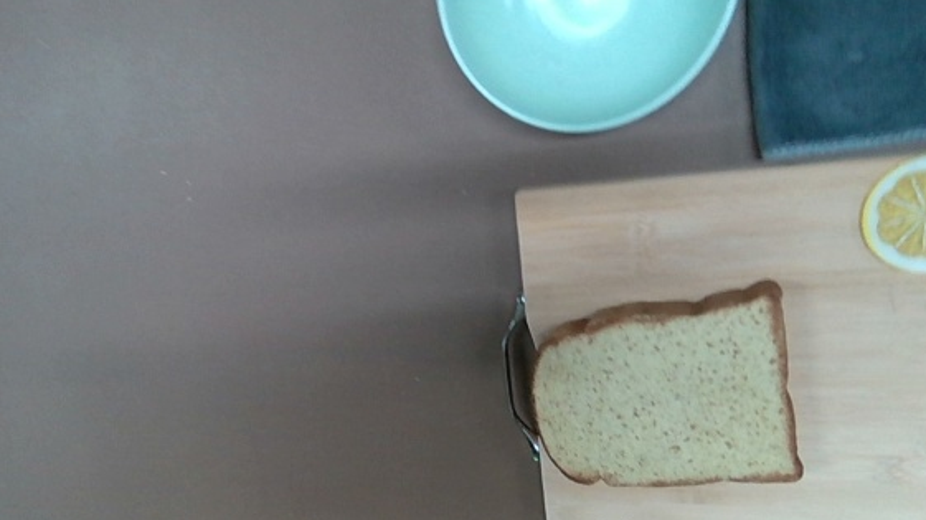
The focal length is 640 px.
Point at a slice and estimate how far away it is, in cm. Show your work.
Pixel: (656, 393)
Endpoints: (536, 408), (785, 380)
Size in the image = sqrt((785 - 536)**2 + (408 - 380)**2) = 251 px
True size ~ 13.7 cm
Distance = focal length * true size / size in the image = 640 * 13.7 / 251 = 34.9 cm
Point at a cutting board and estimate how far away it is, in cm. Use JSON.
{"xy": [880, 335], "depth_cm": 33.6}
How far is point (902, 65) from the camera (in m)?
0.301
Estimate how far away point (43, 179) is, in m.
0.456
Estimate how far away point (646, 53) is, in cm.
31.0
